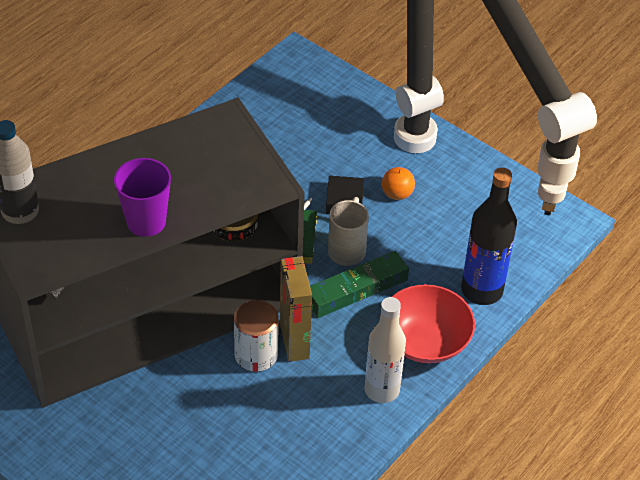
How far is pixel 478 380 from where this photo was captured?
3.648 metres

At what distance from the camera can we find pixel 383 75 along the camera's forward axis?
432.2 centimetres

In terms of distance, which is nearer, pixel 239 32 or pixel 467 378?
pixel 467 378

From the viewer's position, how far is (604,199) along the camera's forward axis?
13.252ft

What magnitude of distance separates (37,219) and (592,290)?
1.852 m

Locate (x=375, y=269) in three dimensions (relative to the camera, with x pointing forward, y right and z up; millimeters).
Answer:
(2673, 98, -52)

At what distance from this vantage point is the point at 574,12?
4.521 m

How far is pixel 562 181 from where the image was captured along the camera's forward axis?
2.452 meters

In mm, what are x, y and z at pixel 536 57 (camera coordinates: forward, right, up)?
(2391, 342, 289)

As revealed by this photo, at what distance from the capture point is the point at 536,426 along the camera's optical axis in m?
3.567

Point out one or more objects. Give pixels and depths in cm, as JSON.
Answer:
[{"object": "box", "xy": [343, 190], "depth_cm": 280.0}, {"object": "cup", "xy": [143, 195], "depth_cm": 238.5}]

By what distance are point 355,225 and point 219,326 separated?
31.9cm

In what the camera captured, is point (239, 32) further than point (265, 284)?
Yes

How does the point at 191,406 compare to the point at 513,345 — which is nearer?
the point at 191,406

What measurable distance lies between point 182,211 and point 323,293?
1.150 feet

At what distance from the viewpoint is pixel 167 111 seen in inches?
165.51

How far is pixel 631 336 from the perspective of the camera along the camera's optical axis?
3.747m

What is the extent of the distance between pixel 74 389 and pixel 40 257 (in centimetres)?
29.0
